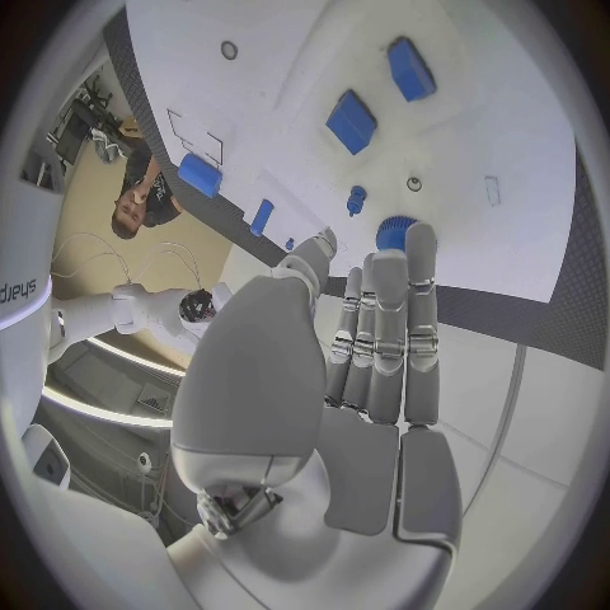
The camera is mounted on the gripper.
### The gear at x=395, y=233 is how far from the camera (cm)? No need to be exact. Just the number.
13

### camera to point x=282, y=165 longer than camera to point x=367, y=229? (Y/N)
N

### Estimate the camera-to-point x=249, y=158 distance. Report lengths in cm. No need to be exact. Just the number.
15

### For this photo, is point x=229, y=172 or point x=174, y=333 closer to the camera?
point x=229, y=172

